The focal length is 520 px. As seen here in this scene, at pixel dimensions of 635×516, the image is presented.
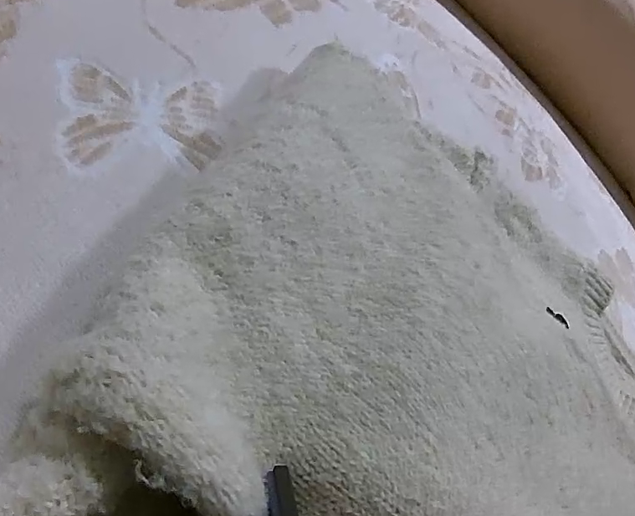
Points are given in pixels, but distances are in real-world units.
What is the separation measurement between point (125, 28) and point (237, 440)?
0.463ft

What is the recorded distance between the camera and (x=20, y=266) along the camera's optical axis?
0.102 metres

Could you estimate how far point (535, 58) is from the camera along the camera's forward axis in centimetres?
49.0

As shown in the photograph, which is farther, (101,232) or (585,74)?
(585,74)

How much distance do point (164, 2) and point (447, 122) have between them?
0.515ft

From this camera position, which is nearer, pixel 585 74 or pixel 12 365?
pixel 12 365

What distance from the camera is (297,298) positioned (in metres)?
0.135

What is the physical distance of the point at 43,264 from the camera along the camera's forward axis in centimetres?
10.6

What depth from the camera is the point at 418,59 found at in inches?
11.38

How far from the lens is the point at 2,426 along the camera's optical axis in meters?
0.084

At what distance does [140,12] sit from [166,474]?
16.0cm

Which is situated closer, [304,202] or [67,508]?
[67,508]

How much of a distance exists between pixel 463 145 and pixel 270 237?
0.163m

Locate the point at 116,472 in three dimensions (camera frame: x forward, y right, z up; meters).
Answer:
(0.083, -0.037, -0.039)

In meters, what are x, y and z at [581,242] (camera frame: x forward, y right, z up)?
(0.322, 0.182, 0.019)

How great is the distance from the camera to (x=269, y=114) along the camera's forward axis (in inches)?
6.73

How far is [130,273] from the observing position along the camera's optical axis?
0.110 meters

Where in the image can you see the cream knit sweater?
[384, 333]
